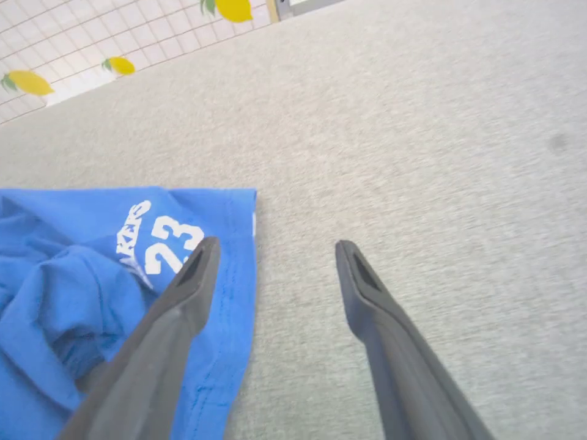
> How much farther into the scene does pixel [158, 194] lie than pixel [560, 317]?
5.2 centimetres farther.
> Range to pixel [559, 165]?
That's 17.9 centimetres.
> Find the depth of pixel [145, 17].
Roughly 68.4 centimetres from the viewpoint.
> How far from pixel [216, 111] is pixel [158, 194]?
approx 10.2 centimetres
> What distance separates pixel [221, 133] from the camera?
It's 24.0 centimetres away.
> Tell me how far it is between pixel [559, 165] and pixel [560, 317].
It's about 8.7 centimetres.
